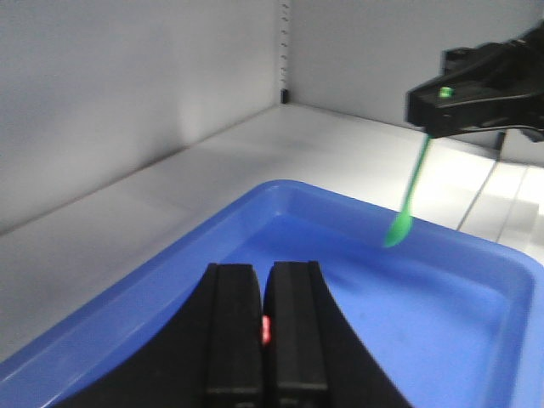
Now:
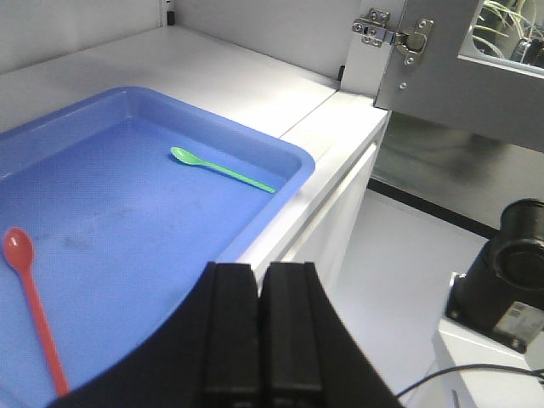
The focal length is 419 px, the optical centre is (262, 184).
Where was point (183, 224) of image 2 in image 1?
[395, 373]
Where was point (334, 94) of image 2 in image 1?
[497, 166]
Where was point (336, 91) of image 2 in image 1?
[496, 162]
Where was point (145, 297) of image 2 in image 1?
out of view
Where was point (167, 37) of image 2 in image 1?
[284, 117]
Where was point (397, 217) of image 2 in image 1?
hidden
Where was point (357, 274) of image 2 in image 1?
hidden
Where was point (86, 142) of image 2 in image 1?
[239, 251]
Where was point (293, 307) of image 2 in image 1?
on the gripper
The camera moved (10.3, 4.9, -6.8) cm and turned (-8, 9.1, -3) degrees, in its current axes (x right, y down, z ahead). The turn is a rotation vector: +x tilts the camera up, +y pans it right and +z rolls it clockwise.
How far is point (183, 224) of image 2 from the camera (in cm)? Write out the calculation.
Same point in image 1: (395, 373)
Lens distortion: small
With the camera's turn undone = (395, 373) rotated by (8, -9.1, 3) degrees = (312, 306)
Shift in x = 312 − 183 = 129 px
Pixels from centre = 312 − 262 = 50 px
Depth = (focal length × move right − pixels from centre × move ahead) / shift = (419 × 10.3 − 50 × (-6.8)) / 129 = (4315.7 − (-340)) / 129 = 4655.7 / 129 = 36.1 cm
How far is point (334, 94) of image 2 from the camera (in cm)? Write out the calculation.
Same point in image 1: (497, 166)
Lens distortion: small
With the camera's turn undone = (497, 166) rotated by (8, -9.1, 3) degrees = (420, 120)
Shift in x = 420 − 334 = 86 px
Pixels from centre = 420 − 262 = 158 px
Depth = (focal length × move right − pixels from centre × move ahead) / shift = (419 × 10.3 − 158 × (-6.8)) / 86 = (4315.7 − (-1074.4)) / 86 = 5390.1 / 86 = 62.7 cm
